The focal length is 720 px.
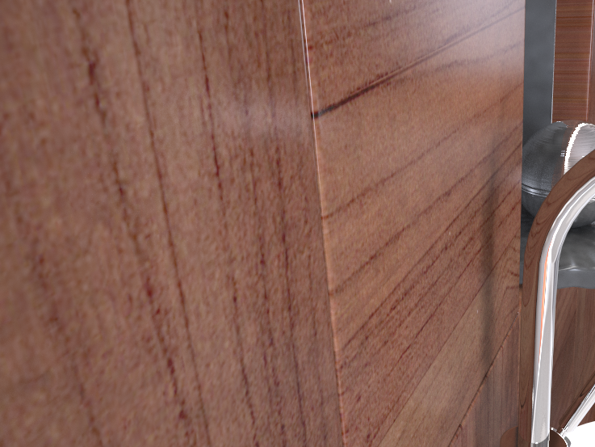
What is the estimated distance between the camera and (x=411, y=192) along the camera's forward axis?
13.4 inches

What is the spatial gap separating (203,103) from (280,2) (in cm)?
5

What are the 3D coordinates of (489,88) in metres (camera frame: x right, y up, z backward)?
(0.12, 0.08, -0.44)

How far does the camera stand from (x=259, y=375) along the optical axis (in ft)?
0.77

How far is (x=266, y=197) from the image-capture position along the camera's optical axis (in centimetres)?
23

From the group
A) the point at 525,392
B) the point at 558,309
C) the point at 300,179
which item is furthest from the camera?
the point at 558,309

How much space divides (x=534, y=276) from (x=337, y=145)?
0.58 feet

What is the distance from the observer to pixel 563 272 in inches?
23.8

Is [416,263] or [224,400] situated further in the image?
[416,263]

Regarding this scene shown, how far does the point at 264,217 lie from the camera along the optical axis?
0.75 feet

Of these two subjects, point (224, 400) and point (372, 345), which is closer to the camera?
point (224, 400)

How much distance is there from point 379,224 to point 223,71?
0.13 metres

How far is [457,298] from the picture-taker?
16.8 inches

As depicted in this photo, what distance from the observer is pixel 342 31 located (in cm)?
26

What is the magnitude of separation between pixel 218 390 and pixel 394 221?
0.14m

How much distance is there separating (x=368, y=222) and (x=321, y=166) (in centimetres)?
5

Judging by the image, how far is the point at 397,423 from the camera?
0.36m

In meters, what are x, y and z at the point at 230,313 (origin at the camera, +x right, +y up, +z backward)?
(-0.02, -0.03, -0.22)

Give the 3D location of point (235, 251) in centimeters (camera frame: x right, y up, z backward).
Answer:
(-2, -1, -22)

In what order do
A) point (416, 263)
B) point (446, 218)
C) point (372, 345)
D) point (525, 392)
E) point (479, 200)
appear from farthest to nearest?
point (479, 200) > point (525, 392) > point (446, 218) > point (416, 263) > point (372, 345)

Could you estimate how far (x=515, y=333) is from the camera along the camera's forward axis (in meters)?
0.58

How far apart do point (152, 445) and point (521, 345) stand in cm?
28

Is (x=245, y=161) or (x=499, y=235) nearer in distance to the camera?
(x=245, y=161)
